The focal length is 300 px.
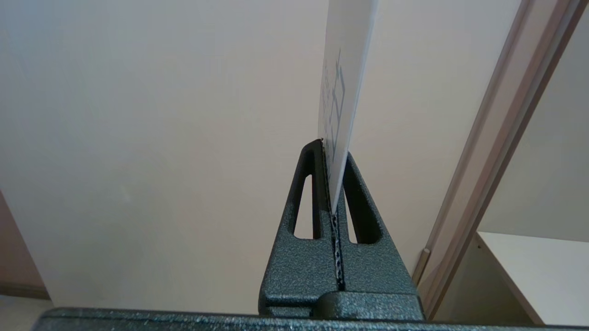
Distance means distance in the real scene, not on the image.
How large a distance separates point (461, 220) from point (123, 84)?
2.159 ft

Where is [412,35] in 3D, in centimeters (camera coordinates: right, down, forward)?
(17.3, -19.6, 43.5)

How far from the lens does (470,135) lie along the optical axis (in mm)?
499

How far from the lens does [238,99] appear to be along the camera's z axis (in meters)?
0.498

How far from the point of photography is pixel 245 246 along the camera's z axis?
2.143ft

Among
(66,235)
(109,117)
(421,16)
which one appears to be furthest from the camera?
(66,235)

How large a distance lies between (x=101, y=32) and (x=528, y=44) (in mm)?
643

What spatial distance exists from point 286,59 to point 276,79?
0.035 meters

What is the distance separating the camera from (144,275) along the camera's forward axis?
2.341 ft

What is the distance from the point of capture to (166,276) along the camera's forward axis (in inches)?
28.03

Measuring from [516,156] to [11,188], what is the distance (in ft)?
3.171

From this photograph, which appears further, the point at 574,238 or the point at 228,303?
the point at 228,303

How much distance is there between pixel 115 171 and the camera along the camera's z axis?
580mm

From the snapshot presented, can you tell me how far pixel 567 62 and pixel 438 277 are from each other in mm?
450

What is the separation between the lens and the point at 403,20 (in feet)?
1.401

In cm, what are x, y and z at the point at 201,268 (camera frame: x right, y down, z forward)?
(-22.2, 23.9, 69.3)

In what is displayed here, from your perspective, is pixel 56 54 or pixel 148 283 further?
pixel 148 283

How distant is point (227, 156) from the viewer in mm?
549

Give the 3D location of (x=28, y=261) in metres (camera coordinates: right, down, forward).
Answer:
(-0.748, 0.264, 0.818)

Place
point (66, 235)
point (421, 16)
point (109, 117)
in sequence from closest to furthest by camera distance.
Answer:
point (421, 16) < point (109, 117) < point (66, 235)

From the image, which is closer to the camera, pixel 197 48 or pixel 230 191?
pixel 197 48

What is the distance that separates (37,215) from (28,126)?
218 millimetres

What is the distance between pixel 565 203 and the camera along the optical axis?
1.702 ft
